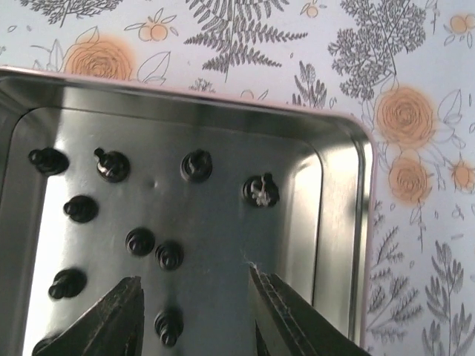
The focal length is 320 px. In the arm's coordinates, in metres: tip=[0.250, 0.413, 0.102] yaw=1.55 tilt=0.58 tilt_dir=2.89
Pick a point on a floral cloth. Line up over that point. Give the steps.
Floral cloth: pixel (399, 62)
Where the gripper would land: (183, 259)
Offset right in the picture ≈ 0.142 m
Offset up in the picture ≈ 0.124 m
Picture right, in the arm's axes = (cos(yaw), sin(yaw)) = (cos(1.55), sin(1.55)) = (0.021, 1.000)
Picture up, in the arm's axes = (-sin(yaw), cos(yaw)) = (-1.000, 0.021)
Move = offset right * picture right + offset up * picture up = 0.142 * (0.021, 1.000) + 0.124 * (-1.000, 0.021) = (-0.121, 0.145) m
Goal = tip + move = (0.250, 0.413) + (-0.121, 0.145) = (0.129, 0.558) m
Length of the move = sqrt((-0.121)^2 + 0.145^2) = 0.189 m
Already lined up (within 0.02 m)? 0.189 >= 0.02, so no
